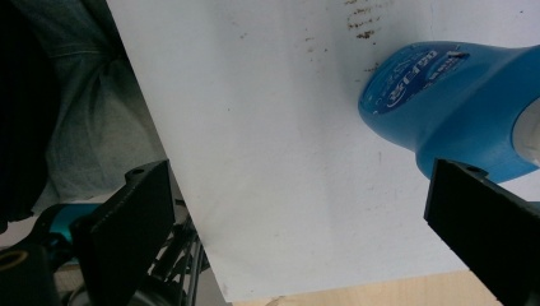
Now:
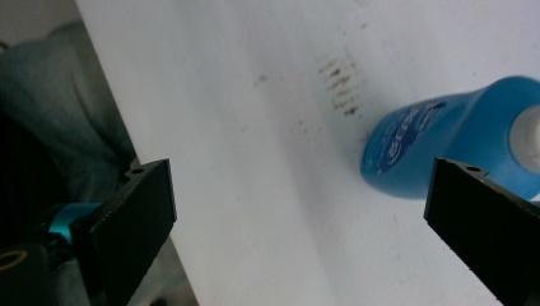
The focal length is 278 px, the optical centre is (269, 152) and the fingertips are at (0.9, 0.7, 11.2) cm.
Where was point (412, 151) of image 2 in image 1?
[414, 100]
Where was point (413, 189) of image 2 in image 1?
[403, 137]
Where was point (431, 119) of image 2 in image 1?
[447, 69]
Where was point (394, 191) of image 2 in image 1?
[385, 134]
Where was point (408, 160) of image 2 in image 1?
[407, 109]
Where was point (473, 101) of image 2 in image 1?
[500, 64]
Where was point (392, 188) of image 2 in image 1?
[385, 131]
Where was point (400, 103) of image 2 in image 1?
[422, 36]
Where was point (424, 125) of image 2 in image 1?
[437, 75]
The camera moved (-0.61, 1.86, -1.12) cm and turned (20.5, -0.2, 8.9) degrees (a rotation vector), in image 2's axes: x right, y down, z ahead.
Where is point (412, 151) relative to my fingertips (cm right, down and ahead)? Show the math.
Match in image 1: (414, 100)
Lens distortion: small
Corrected for the turn = (414, 100) rotated by (-20.5, 0.2, -8.9) degrees = (411, 178)
Disparity in y = 178 - 151 = 27 px
Pixels from centre = 178 - 152 = 26 px
Depth = (focal length * move down - pixels from centre * move ahead) / disparity = (278 * 1.86 - 26 * (-1.12)) / 27 = (517.08 - (-29.12)) / 27 = 546.2 / 27 = 20.2 cm
Right of the camera = (x - centre x) * depth / focal length = (412 - 269) * 20.2 / 278 = 10.4 cm
Down from the camera = (y - centre y) * depth / focal length = (151 - 152) * 20.2 / 278 = -0.1 cm
From the fingertips = (right, down, depth) - fingertips = (10.4, -0.1, 20.2) - (0.9, 0.7, 11.2) = (9.5, -0.8, 9.0) cm
Between the fingers? no
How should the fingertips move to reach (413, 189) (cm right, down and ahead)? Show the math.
Match in image 1: (403, 137)
Lens distortion: small
Corrected for the turn = (403, 137) rotated by (-20.5, 0.2, -8.9) degrees = (412, 217)
Disparity in y = 217 - 189 = 28 px
Pixels from centre = 217 - 152 = 65 px
Depth = (focal length * move down - pixels from centre * move ahead) / disparity = (278 * 1.86 - 65 * (-1.12)) / 28 = (517.08 - (-72.8)) / 28 = 589.88 / 28 = 21.1 cm
Right of the camera = (x - centre x) * depth / focal length = (413 - 269) * 21.1 / 278 = 10.9 cm
Down from the camera = (y - centre y) * depth / focal length = (189 - 152) * 21.1 / 278 = 2.8 cm
From the fingertips = (right, down, depth) - fingertips = (10.9, 2.8, 21.1) - (0.9, 0.7, 11.2) = (10.0, 2.1, 9.9) cm
Between the fingers? no
